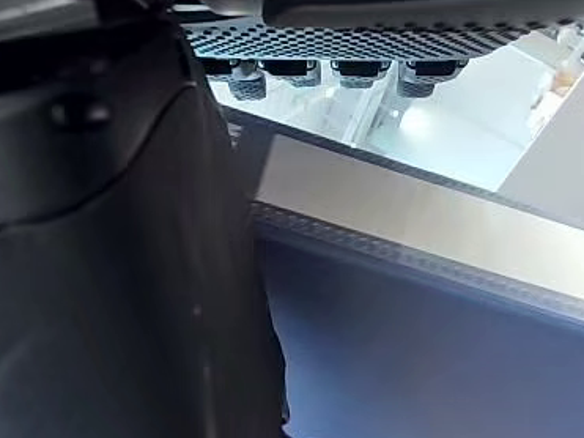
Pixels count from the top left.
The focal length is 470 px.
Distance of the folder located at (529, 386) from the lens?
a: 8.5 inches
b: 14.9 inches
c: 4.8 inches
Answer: c
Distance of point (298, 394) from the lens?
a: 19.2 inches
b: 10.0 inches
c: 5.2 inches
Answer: c
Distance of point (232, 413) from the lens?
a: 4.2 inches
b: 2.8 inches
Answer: b
